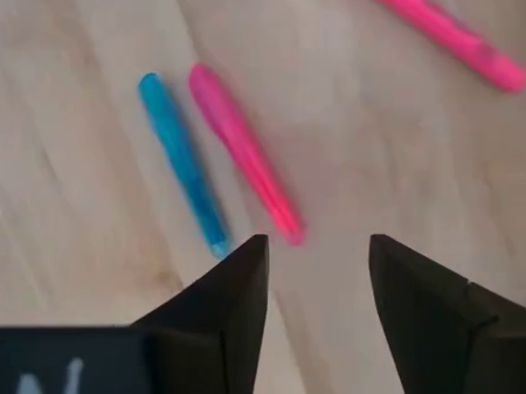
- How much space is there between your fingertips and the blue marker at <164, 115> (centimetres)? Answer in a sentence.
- The blue marker at <164, 115> is located 9.8cm from the end effector's fingertips.
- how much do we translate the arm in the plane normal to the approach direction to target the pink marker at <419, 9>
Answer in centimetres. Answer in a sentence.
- In the wrist camera view, aligning the jaws with the pink marker at <419, 9> takes a move of 3.8cm to the right and 6.9cm up.
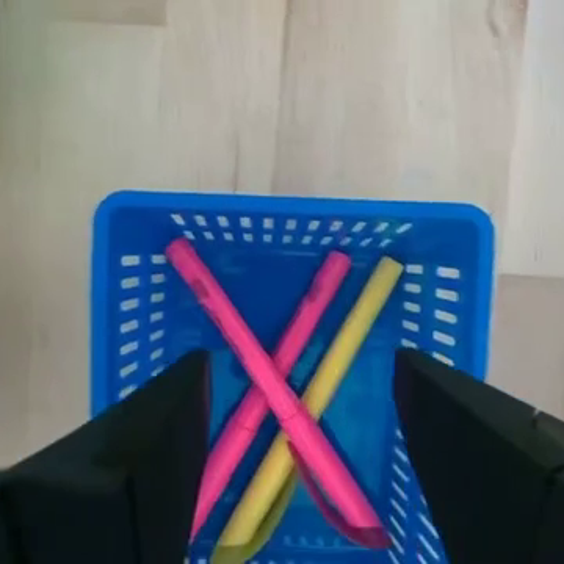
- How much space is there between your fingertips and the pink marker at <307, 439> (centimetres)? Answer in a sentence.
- The pink marker at <307, 439> is located 8.3cm from the end effector's fingertips.
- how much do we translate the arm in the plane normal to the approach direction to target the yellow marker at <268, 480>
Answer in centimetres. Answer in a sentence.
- In the wrist camera view, aligning the jaws with the yellow marker at <268, 480> takes a move of 0.7cm to the left and 7.9cm down.
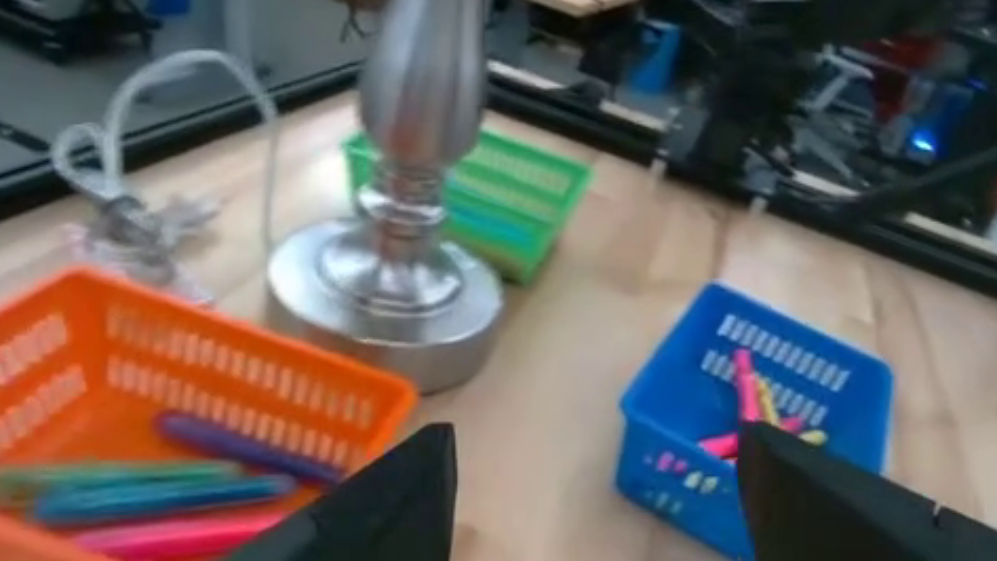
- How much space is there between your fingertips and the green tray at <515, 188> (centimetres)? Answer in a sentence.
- The green tray is located 43.8cm from the end effector's fingertips.
